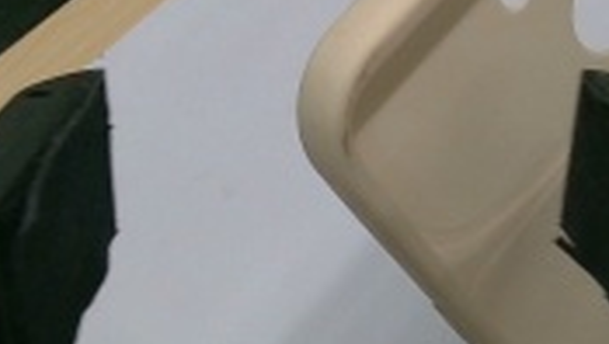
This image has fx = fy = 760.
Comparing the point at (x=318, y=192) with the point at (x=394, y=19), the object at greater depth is the point at (x=318, y=192).
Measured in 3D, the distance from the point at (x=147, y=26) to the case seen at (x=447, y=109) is 359 millimeters.
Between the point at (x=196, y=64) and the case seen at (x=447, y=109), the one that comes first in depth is the case seen at (x=447, y=109).
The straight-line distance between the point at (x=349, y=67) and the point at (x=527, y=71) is 42 millimeters.
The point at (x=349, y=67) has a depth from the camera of 101 millimeters.
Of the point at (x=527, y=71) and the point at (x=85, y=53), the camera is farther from the point at (x=85, y=53).
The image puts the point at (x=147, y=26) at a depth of 450 millimeters.
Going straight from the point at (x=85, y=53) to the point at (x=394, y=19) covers 413 millimeters.
